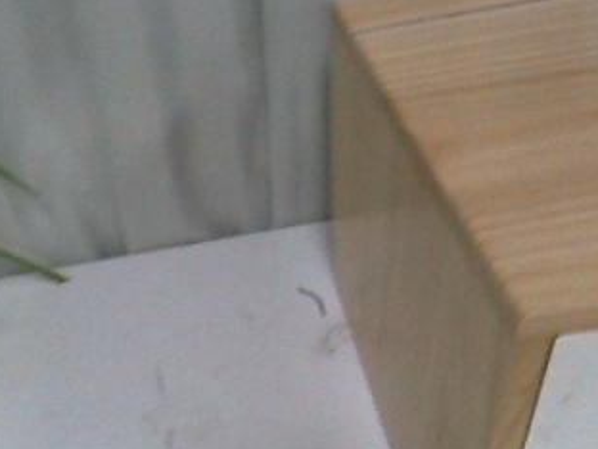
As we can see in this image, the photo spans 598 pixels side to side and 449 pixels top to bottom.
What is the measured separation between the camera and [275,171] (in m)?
0.561

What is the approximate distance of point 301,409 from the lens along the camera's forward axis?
1.618 feet

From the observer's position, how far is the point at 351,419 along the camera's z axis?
1.594ft

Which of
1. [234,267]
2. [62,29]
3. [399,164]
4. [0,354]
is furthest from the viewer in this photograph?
[234,267]

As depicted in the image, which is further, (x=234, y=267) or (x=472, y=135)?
(x=234, y=267)

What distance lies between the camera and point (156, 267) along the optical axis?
619 millimetres

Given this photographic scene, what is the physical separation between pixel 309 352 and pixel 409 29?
21.9cm

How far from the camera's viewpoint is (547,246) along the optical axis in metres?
0.282

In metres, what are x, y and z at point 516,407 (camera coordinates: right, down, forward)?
(0.071, 0.061, 0.260)

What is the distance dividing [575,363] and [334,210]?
0.960 ft

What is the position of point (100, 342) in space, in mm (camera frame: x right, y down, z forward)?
(-147, 87, 550)

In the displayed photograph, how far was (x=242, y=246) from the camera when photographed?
2.094 feet

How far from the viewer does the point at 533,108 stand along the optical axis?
365mm

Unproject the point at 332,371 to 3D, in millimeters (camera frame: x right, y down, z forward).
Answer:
(22, 99, 521)

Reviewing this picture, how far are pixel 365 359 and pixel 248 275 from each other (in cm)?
14.6

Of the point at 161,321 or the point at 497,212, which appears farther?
the point at 161,321

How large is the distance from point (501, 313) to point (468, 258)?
30 mm

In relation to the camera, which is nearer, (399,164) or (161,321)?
(399,164)

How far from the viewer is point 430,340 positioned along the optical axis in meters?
0.329

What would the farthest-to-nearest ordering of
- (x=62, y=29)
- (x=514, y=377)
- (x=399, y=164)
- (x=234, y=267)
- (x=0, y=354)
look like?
1. (x=234, y=267)
2. (x=0, y=354)
3. (x=62, y=29)
4. (x=399, y=164)
5. (x=514, y=377)

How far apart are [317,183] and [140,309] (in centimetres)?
16.3

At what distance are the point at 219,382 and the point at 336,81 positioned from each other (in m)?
0.209

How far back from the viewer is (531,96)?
14.70 inches
